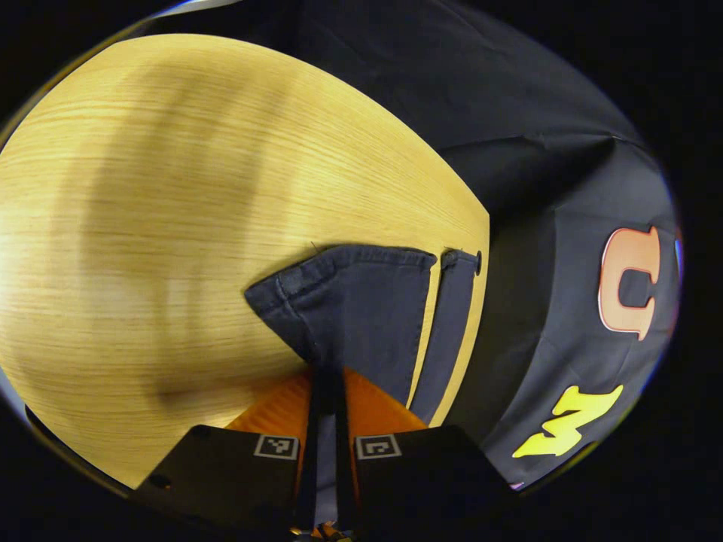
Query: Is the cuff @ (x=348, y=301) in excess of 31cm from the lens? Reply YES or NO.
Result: NO
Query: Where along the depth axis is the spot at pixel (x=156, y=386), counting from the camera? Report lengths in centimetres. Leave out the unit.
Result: 6.9
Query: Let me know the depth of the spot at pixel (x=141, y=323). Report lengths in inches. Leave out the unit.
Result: 2.7
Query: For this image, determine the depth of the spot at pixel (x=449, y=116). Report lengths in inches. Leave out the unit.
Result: 21.1
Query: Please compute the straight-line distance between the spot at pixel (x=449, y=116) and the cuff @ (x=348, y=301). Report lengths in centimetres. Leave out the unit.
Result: 71.5
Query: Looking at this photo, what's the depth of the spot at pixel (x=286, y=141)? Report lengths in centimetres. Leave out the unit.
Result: 11.4
